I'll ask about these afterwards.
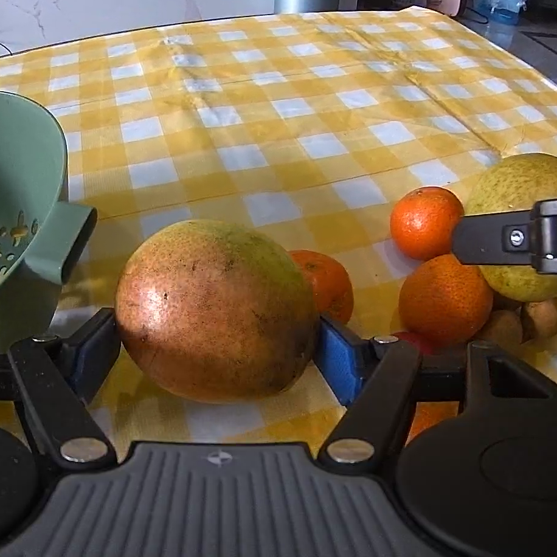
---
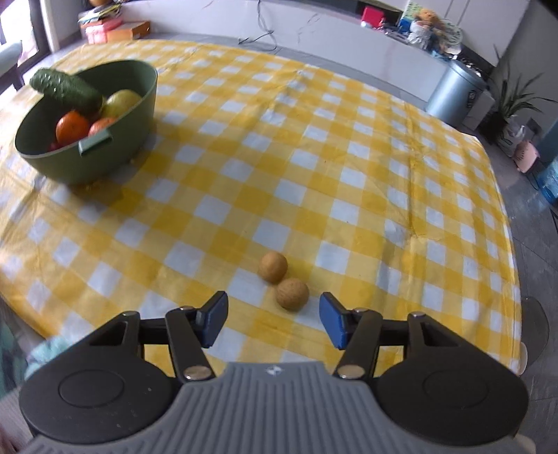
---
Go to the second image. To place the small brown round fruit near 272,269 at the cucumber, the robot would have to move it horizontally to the left in the image.
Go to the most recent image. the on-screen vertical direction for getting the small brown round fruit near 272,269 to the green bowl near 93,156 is up
